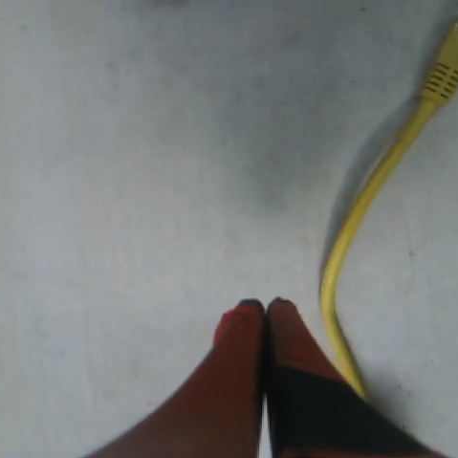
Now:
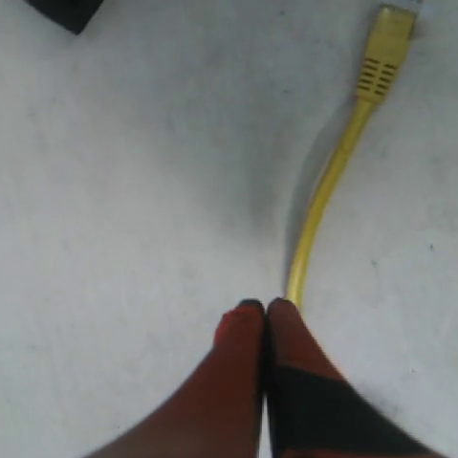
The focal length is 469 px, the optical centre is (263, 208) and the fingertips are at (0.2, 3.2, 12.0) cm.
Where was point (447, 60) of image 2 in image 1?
out of view
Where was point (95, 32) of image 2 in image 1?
[182, 3]
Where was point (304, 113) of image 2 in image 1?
[367, 104]
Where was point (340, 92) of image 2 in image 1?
[405, 90]
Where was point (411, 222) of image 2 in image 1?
[453, 221]
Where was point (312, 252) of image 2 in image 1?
[354, 241]
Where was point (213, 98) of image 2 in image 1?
[282, 79]
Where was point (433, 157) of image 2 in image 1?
out of view
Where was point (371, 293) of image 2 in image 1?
[404, 281]
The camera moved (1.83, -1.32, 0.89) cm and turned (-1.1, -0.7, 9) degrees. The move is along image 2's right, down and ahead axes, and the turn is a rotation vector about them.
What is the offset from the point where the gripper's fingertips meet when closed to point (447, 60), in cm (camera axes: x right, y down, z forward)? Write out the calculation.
Same point in image 1: out of view, so can't triangulate
Estimated depth ~ 14.4 cm
Right of the camera = (x - centre x) * depth / focal length = (447 - 263) * 14.4 / 469 = 5.6 cm
Down from the camera = (y - centre y) * depth / focal length = (60 - 208) * 14.4 / 469 = -4.5 cm
Offset = (right, down, depth) - fingertips = (5.6, -4.5, 14.4) - (0.2, 3.2, 12.0) = (5.4, -7.7, 2.4) cm
Between the fingers? no
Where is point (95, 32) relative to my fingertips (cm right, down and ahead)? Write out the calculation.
Same point in image 1: (182, 3)
Lens distortion: small
With the camera's turn undone = (182, 3) rotated by (1.1, 0.7, -9) degrees = (155, 8)
Shift in x = 155 - 95 = 60 px
Pixels from centre = 155 - 263 = -108 px
Depth = (focal length * move right - pixels from centre * move ahead) / shift = (469 * 1.83 - (-108) * 0.89) / 60 = (858.27 - (-96.12)) / 60 = 954.39 / 60 = 15.9 cm
Right of the camera = (x - centre x) * depth / focal length = (95 - 263) * 15.9 / 469 = -5.7 cm
Down from the camera = (y - centre y) * depth / focal length = (32 - 208) * 15.9 / 469 = -6.0 cm
Offset = (right, down, depth) - fingertips = (-5.7, -6.0, 15.9) - (0.2, 3.2, 12.0) = (-5.9, -9.2, 3.9) cm
Between the fingers? no
